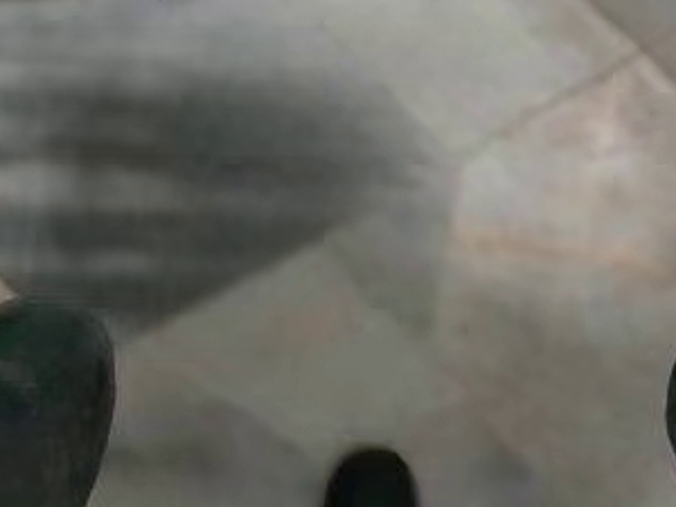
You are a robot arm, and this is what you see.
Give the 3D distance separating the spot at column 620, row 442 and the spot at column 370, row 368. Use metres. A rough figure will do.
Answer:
Approx. 0.19 metres
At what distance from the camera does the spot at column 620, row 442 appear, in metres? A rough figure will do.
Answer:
Approx. 0.68 metres
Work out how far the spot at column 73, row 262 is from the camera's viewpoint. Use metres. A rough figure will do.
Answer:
Approx. 0.69 metres
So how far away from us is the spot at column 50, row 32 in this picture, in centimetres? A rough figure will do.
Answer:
Approx. 75 centimetres
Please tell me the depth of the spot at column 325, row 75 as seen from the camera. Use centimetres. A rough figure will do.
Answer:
Approx. 73 centimetres
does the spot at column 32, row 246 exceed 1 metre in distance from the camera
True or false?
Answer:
False
